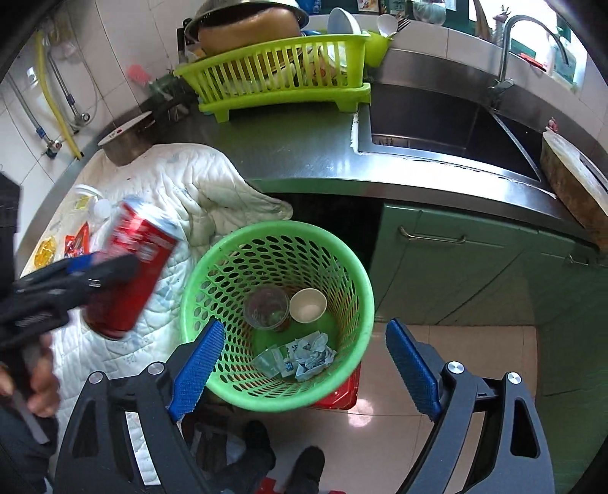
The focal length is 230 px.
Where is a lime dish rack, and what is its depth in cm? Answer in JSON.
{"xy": [281, 76], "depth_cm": 36.4}
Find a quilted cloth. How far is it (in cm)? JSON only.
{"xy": [182, 198], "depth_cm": 34.0}
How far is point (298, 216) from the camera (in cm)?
43.0
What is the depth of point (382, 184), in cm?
30.1
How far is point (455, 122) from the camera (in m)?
0.53
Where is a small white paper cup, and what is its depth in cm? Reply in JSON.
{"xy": [308, 304], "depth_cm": 42.4}
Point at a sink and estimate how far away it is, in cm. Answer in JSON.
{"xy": [448, 125], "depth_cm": 55.4}
